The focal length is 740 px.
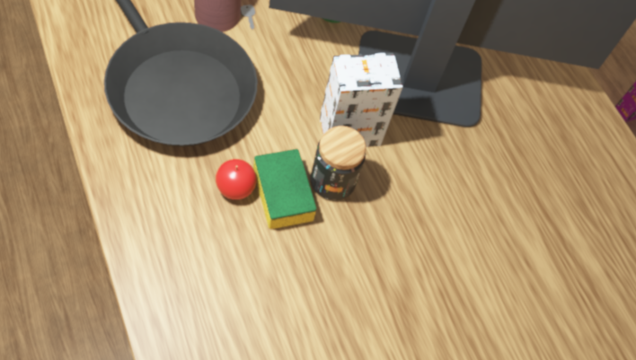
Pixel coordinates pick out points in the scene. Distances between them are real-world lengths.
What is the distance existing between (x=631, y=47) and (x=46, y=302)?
1963mm

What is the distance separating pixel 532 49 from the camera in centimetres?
118.4

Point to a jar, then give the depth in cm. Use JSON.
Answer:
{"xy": [338, 162], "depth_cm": 106.0}

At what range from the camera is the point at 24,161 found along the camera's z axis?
198.0cm

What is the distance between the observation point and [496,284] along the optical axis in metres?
1.120

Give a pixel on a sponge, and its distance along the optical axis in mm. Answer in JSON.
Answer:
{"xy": [284, 188], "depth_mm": 1109}

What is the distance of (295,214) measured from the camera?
1092 mm

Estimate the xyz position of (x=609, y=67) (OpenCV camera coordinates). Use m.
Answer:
(0.942, -0.363, 2.399)

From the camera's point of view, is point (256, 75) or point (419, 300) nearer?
point (419, 300)

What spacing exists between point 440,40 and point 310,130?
0.251m

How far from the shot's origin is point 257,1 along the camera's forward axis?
133.3 cm

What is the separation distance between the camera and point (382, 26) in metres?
1.183

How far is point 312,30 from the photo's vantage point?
4.318 feet

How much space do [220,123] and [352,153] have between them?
247 mm

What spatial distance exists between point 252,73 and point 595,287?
2.075 feet

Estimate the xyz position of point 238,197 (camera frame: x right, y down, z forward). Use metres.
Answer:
(-0.119, 0.025, 1.105)

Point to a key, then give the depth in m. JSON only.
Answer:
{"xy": [248, 13], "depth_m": 1.312}

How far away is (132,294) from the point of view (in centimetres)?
104.2
